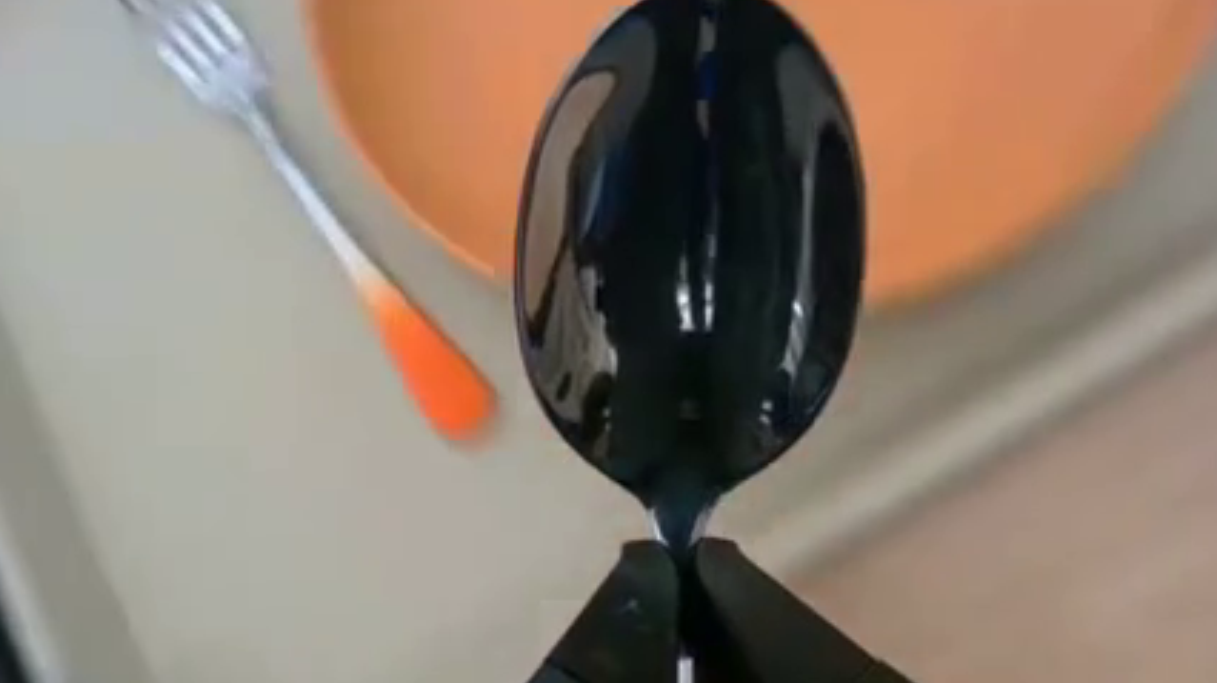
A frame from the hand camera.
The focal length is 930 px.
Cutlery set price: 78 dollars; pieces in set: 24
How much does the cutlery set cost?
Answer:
78 dollars
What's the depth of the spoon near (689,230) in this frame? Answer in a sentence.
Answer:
That's 10.1 cm.
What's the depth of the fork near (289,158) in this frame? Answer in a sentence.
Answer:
The camera is 32.0 cm from the fork near (289,158).
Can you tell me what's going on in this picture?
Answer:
A dark gripper holds a shiny spoon above a beige surface, with an orange plate and an orange-handled fork lying below.
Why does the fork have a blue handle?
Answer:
The fork's handle is actually orange at the end, not blue.
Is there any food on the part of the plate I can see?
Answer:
No, none visible.
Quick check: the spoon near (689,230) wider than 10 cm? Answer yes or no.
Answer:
No
